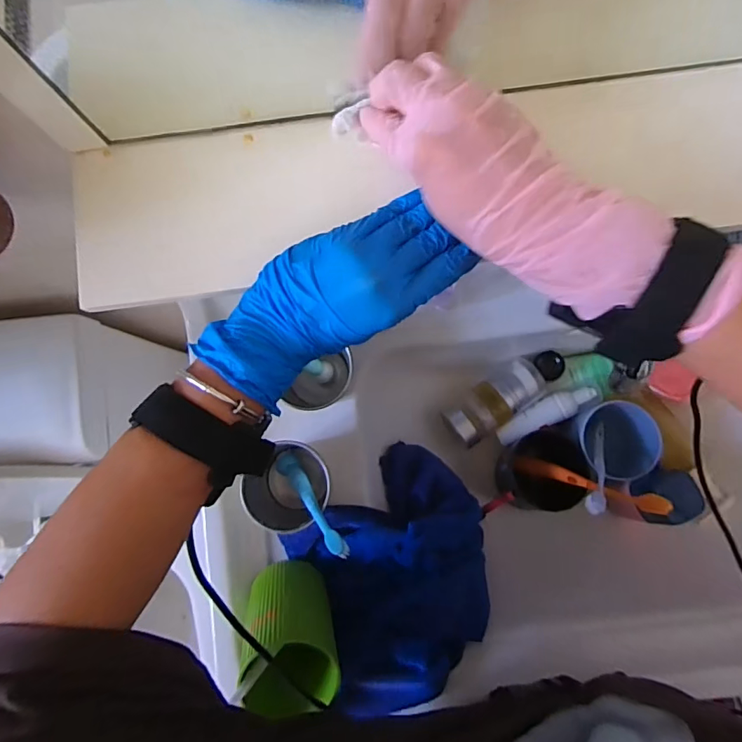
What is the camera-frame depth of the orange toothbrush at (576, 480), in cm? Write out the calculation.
Edges: (514, 463), (673, 510)
Physical size across the view: about 17.5 cm
Size in the image = sqrt((673 - 514)^2 + (510 - 463)^2) = 166 px
Focal length: about 490 px
Distance from the camera = focal length * physical size / size in the image = 490 * 17.5 / 166 = 51.7 cm
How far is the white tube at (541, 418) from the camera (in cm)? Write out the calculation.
Edges: (496, 435), (596, 390)
Physical size across the view: about 13.2 cm
Size in the image = sqrt((596 - 496)^2 + (435 - 390)^2) = 110 px
Distance from the camera = focal length * physical size / size in the image = 490 * 13.2 / 110 = 58.8 cm
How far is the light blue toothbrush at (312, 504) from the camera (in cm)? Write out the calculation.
Edges: (280, 453), (344, 559)
Physical size across the view: about 11.0 cm
Size in the image = sqrt((344 - 280)^2 + (559 - 453)^2) = 124 px
Distance from the camera = focal length * physical size / size in the image = 490 * 11.0 / 124 = 43.5 cm
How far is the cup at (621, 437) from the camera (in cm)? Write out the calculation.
Edges: (579, 441), (662, 441)
Physical size across the view: about 9.7 cm
Size in the image = 662 - 579 = 83 px
Distance from the camera = focal length * physical size / size in the image = 490 * 9.7 / 83 = 57.3 cm
